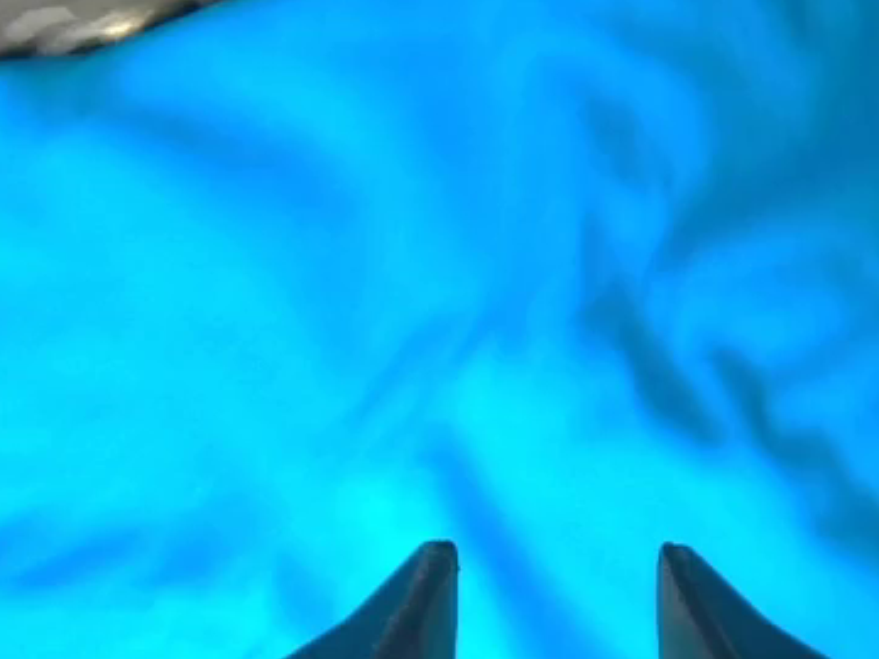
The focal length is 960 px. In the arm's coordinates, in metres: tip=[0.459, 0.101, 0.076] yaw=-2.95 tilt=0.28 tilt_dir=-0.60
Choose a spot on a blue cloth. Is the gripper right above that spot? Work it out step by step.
Blue cloth: pixel (586, 231)
Spot straight below the gripper: (620, 337)
Error right in the picture ~ -0.007 m
Error up in the picture ~ 0.024 m
Picture right, in the arm's axes = (cos(yaw), sin(yaw)) = (cos(-2.95), sin(-2.95)) = (-0.982, -0.190)
Picture up, in the arm's axes = (-sin(yaw), cos(yaw)) = (0.190, -0.982)
Move = error right * picture right + error up * picture up = -0.007 * (-0.982, -0.190) + 0.024 * (0.190, -0.982) = (0.011, -0.022) m
Goal = tip + move = (0.459, 0.101) + (0.011, -0.022) = (0.470, 0.079) m
Distance to move = sqrt(0.011**2 + (-0.022)**2) = 0.025 m
Lined up (within 0.02 m)? 0.025 >= 0.02, so no
